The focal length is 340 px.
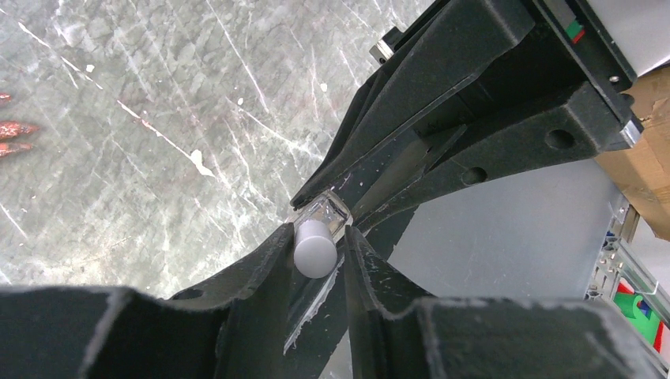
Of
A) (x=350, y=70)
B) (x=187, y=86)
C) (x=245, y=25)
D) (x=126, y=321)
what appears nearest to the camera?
(x=126, y=321)

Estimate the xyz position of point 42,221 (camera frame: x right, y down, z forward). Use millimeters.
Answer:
(-258, 26, 298)

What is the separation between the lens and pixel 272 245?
11.3 centimetres

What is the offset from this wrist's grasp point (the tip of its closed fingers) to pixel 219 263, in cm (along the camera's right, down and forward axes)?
(-11.4, 5.8, 20.7)

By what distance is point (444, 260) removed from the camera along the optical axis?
477 millimetres

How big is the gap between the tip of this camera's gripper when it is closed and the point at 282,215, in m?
0.246

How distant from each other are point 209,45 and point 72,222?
0.224 meters

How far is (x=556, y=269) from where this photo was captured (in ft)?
1.899

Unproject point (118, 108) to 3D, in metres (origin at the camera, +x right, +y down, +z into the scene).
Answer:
(-0.211, -0.081, 0.330)

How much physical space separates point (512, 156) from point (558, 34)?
4.0cm

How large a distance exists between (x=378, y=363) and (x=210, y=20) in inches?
16.24

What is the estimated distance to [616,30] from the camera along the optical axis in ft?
0.327

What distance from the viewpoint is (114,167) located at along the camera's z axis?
1.063ft

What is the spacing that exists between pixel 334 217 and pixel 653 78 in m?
0.713

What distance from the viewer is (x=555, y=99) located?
0.104 m

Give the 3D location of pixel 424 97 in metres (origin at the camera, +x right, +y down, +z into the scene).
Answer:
(0.033, -0.034, 0.123)

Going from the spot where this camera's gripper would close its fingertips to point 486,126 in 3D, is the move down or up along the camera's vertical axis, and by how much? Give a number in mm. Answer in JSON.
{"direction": "up", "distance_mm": 41}

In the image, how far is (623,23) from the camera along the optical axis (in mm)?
98

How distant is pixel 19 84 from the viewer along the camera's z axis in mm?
300

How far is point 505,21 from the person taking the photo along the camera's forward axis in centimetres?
9.5

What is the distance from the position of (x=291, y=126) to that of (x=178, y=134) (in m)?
0.124

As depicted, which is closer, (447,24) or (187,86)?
(447,24)

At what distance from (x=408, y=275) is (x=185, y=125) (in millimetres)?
324

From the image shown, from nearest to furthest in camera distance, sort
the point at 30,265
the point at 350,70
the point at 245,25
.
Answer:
the point at 30,265 < the point at 245,25 < the point at 350,70

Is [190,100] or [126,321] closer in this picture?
[126,321]

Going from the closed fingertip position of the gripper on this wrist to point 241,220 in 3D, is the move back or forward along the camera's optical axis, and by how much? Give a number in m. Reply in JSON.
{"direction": "forward", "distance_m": 0.220}

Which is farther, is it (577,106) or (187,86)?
(187,86)
